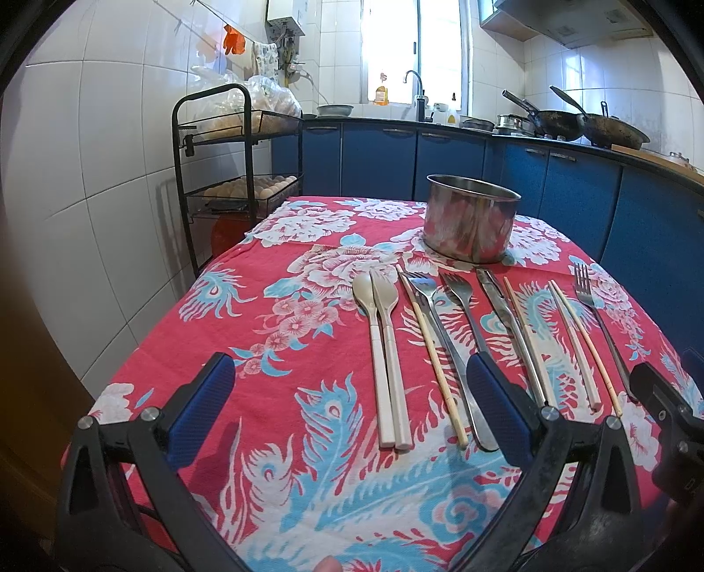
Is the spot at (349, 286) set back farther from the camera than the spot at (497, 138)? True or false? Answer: false
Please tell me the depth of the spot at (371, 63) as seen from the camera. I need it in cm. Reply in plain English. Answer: Close to 145.4 centimeters.
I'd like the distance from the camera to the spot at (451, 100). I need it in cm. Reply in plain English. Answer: I'd estimate 151.3 centimeters.
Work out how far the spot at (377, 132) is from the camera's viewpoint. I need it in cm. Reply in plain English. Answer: I'd estimate 120.0 centimeters.
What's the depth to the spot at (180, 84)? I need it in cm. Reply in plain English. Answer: I'd estimate 49.8 centimeters.
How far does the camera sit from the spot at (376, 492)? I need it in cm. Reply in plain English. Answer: Roughly 9.2 centimeters.
